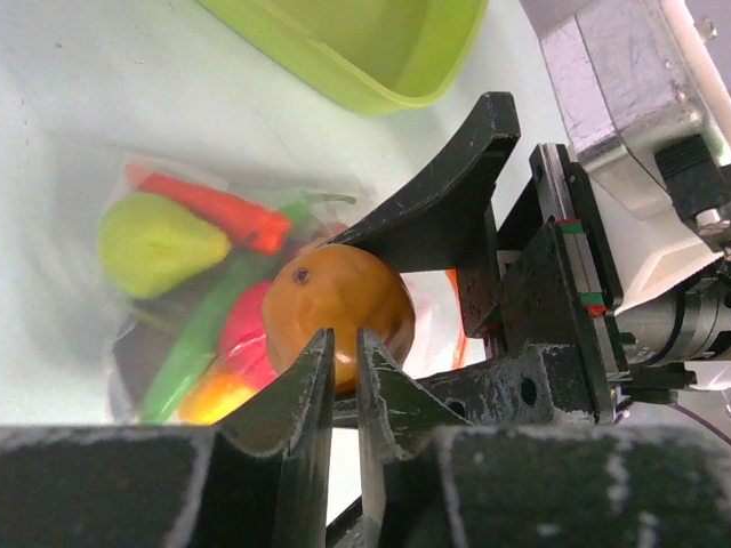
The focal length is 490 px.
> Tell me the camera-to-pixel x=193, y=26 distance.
17.2 inches
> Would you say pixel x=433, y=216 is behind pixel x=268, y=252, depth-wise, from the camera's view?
no
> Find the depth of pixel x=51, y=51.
14.7 inches
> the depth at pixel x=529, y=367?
5.5 inches
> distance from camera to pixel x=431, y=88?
18.8 inches
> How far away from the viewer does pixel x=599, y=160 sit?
4.4 inches
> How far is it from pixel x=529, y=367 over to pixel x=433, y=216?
3.3 inches
